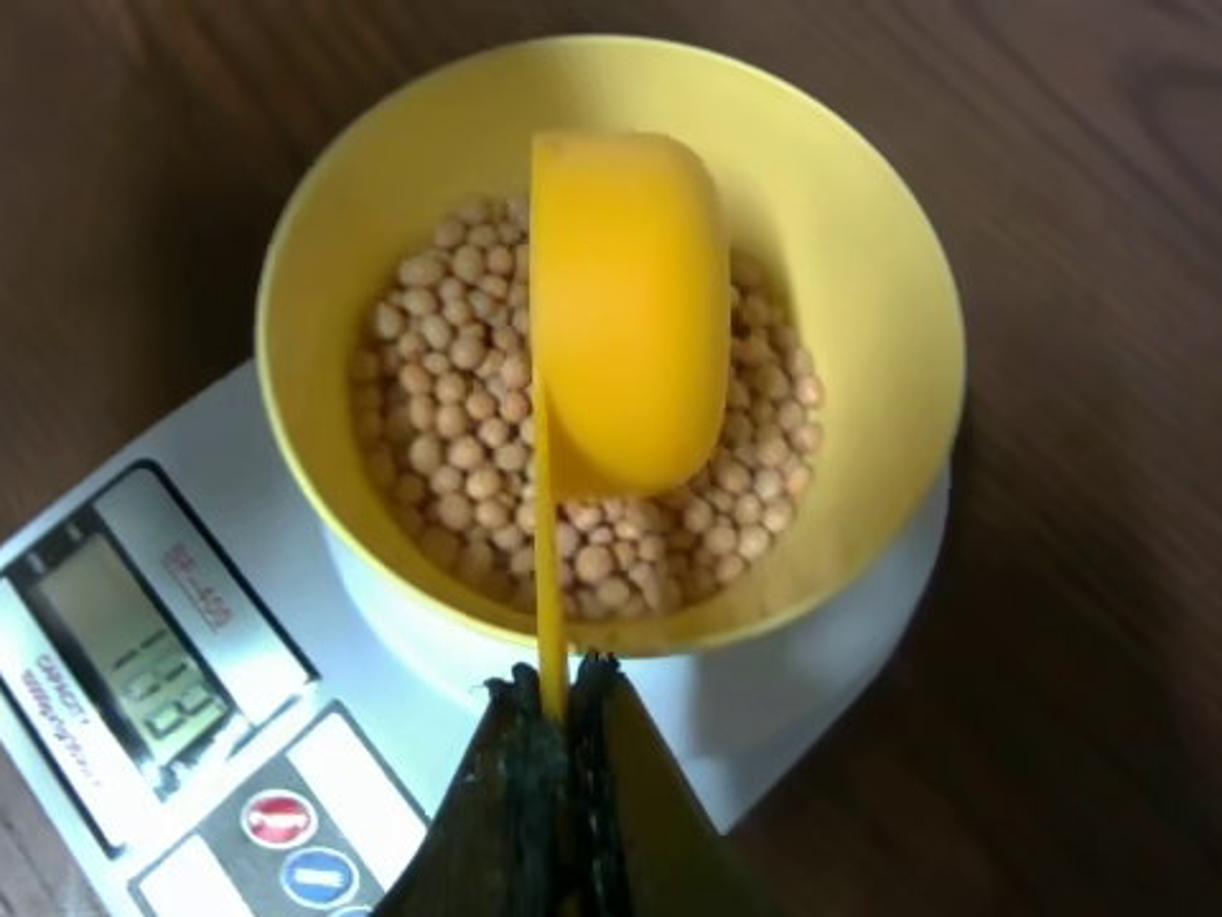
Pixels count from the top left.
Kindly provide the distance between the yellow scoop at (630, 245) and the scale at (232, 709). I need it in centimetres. 13 cm.
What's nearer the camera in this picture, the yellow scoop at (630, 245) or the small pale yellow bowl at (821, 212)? The yellow scoop.
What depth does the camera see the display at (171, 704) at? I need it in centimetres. 18 cm.
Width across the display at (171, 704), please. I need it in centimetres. 2 cm.
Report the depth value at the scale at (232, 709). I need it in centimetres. 18 cm.
